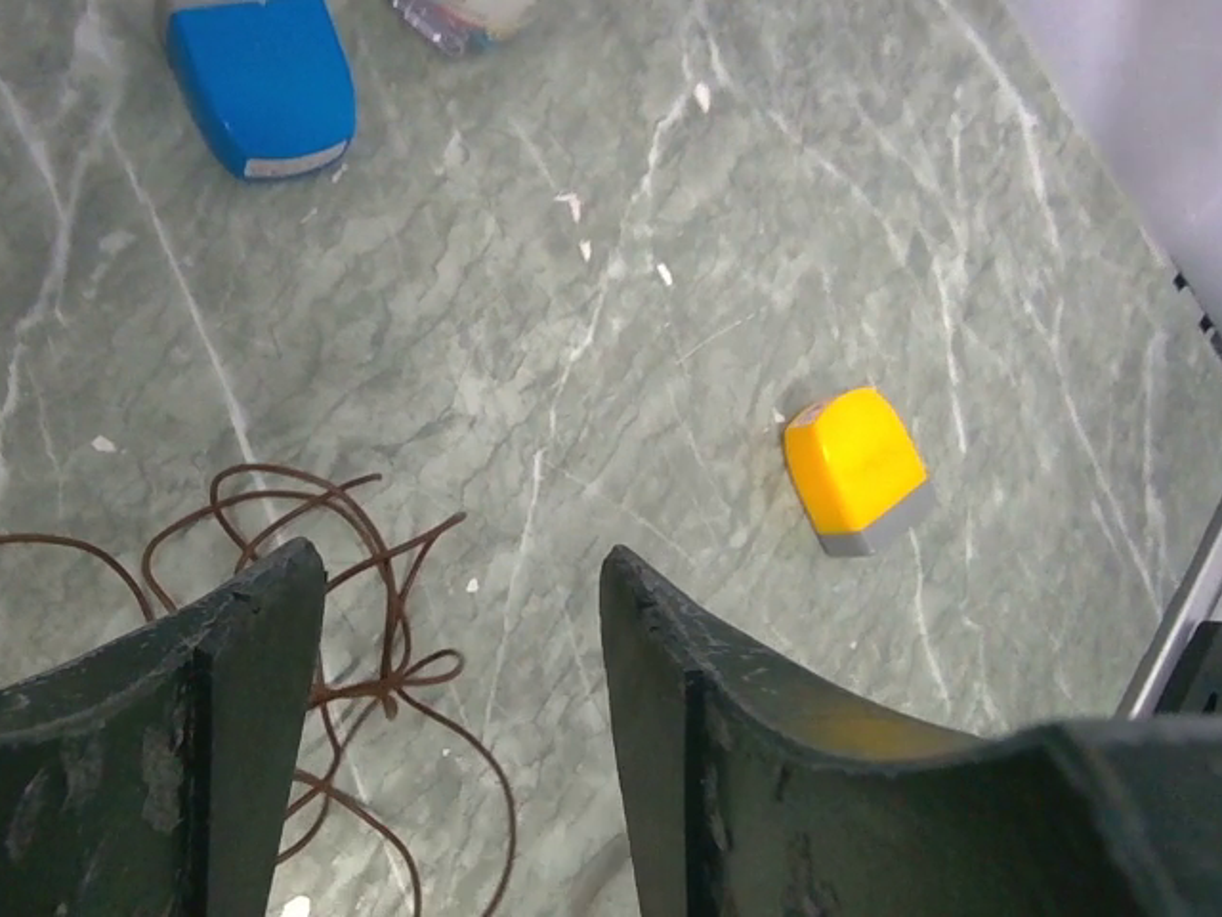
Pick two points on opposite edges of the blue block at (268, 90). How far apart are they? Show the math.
Physical size ≈ 4.6 cm
Endpoints: (182, 90), (354, 90)
Size in pixels = 354 − 182 = 172 px
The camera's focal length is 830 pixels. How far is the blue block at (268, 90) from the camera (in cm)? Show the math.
Distance from the camera = focal length × physical size / size in pixels = 830 × 4.6 / 172 = 22.2 cm
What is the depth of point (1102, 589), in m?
0.363
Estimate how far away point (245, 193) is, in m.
0.233
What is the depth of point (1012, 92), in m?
0.385
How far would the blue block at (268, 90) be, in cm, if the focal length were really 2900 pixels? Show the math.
Distance from the camera = focal length × physical size / size in pixels = 2900 × 4.6 / 172 = 77.6 cm
